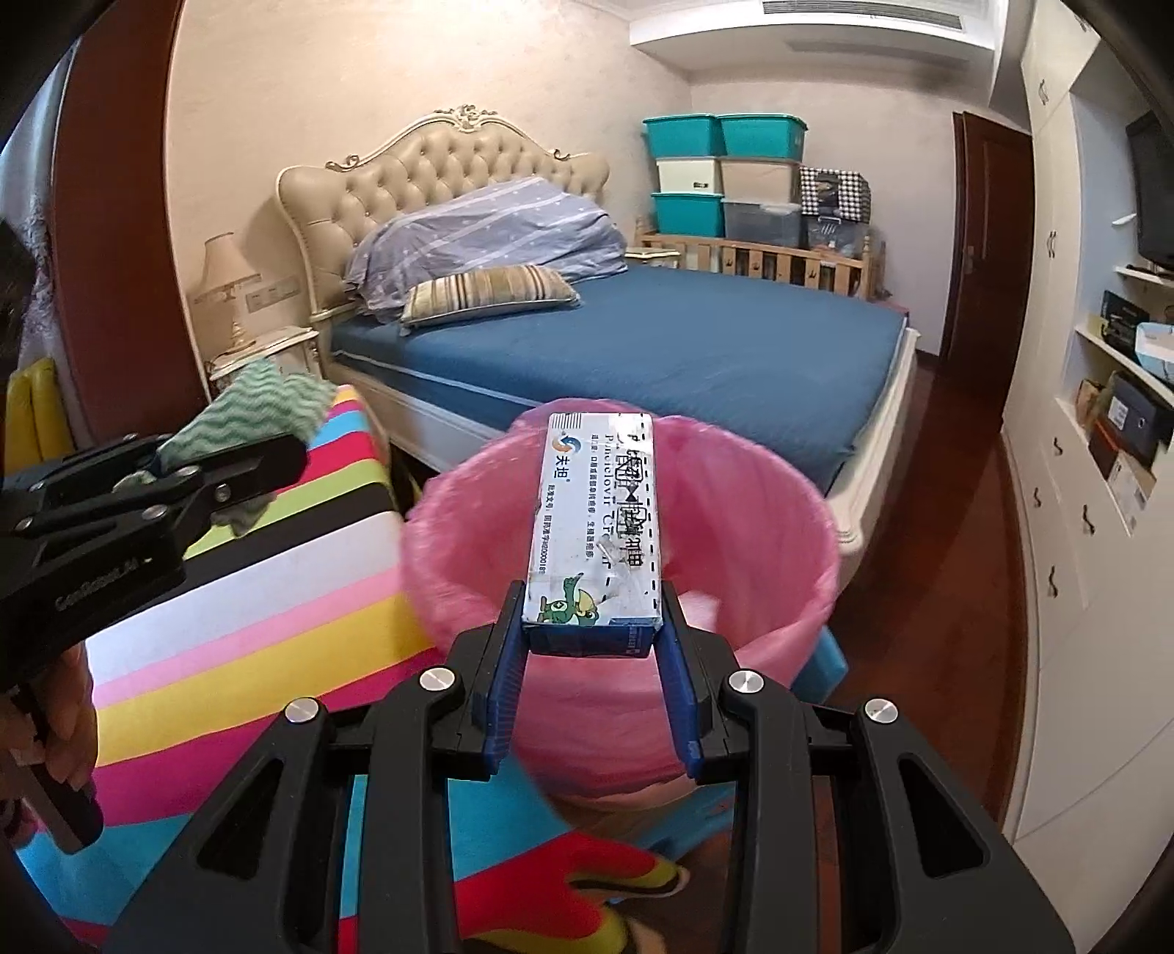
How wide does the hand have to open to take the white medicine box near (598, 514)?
Looks like 3.2 centimeters.
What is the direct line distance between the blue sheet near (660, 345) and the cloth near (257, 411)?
Around 93.9 centimeters, point to point.
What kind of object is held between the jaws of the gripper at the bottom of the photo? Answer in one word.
box
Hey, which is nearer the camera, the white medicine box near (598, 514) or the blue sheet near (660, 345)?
It's the white medicine box.
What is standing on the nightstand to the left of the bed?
a table lamp
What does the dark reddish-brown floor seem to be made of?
polished wood
